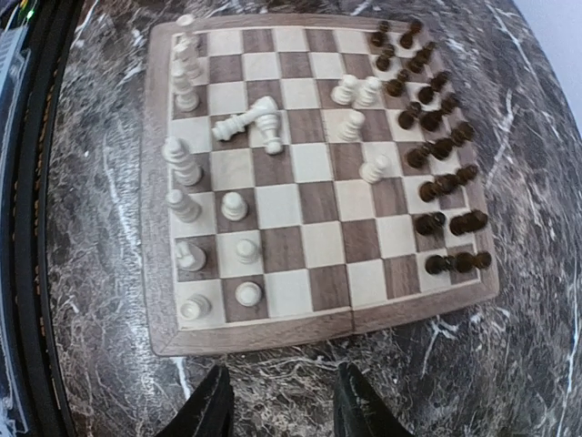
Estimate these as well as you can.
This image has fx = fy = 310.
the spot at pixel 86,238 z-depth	222 millimetres.
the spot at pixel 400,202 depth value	230 millimetres.
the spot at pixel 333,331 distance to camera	207 millimetres.
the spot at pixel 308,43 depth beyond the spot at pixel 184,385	40 millimetres.
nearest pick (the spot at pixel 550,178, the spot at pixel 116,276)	The spot at pixel 116,276.
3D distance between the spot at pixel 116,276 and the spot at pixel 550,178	490 millimetres.
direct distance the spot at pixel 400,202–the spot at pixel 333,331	110 millimetres.
